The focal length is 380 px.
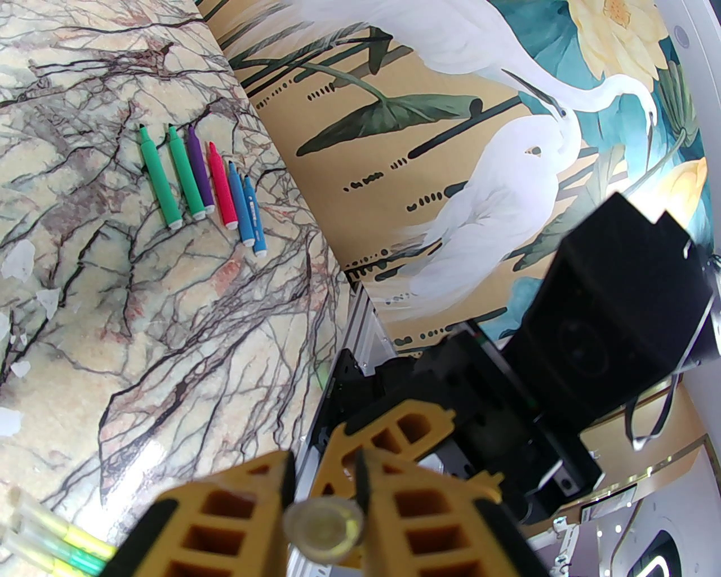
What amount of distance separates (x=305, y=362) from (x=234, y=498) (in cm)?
42.5

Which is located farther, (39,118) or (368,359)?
(368,359)

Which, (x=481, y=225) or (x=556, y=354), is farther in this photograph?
(x=481, y=225)

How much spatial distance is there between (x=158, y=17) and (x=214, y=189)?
1.020 feet

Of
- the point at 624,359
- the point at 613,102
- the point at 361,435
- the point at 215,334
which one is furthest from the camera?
the point at 613,102

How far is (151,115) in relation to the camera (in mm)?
363

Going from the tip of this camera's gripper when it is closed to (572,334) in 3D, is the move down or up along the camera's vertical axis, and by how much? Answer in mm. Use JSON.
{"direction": "up", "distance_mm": 32}

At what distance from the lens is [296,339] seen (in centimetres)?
48.9

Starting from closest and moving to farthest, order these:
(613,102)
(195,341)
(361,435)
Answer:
(361,435) → (195,341) → (613,102)

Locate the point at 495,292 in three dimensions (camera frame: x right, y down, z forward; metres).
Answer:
(0.355, 0.032, 0.738)

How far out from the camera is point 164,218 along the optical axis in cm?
34.5

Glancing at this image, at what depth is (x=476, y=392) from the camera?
0.434ft

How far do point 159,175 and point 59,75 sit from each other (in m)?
0.16

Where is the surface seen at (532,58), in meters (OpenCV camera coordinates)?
(0.374, -0.398, 0.514)

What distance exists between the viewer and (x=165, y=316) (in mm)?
308

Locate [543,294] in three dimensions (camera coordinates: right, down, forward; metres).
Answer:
(0.054, 0.004, 0.082)

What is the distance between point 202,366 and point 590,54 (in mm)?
814

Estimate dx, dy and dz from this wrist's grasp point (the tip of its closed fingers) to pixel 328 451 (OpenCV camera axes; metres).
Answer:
(0.005, 0.014, 0.028)

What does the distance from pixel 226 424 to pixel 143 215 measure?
211 mm

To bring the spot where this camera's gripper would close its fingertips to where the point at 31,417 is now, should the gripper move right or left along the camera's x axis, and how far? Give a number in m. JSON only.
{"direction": "left", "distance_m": 0.183}

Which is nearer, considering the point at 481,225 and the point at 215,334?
the point at 215,334

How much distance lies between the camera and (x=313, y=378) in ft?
1.62

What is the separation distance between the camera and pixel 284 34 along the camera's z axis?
1.940ft

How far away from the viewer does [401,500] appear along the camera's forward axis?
69 millimetres

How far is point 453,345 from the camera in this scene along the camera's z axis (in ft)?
0.46

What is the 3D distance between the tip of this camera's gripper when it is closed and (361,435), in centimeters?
3.5

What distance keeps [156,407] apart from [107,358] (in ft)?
0.19
